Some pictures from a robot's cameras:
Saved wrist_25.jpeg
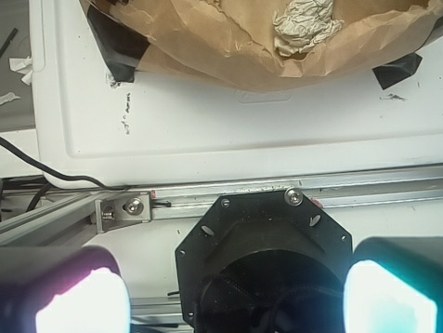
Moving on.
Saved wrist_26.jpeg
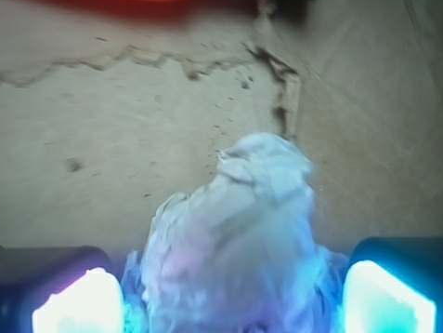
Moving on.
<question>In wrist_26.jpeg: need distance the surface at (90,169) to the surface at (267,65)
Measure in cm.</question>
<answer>6.8 cm</answer>
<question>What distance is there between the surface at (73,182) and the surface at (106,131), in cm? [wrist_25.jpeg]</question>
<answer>5.4 cm</answer>
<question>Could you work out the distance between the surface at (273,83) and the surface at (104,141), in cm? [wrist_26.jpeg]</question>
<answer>5.9 cm</answer>
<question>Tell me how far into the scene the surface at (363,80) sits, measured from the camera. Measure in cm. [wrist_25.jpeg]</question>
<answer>27.4 cm</answer>
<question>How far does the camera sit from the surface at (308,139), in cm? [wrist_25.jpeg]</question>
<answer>27.2 cm</answer>
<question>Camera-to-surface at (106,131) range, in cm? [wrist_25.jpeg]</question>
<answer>27.1 cm</answer>
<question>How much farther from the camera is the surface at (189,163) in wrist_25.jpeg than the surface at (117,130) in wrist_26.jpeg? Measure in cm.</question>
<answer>17.3 cm</answer>
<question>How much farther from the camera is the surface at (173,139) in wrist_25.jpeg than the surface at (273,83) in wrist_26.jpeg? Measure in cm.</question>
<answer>16.6 cm</answer>
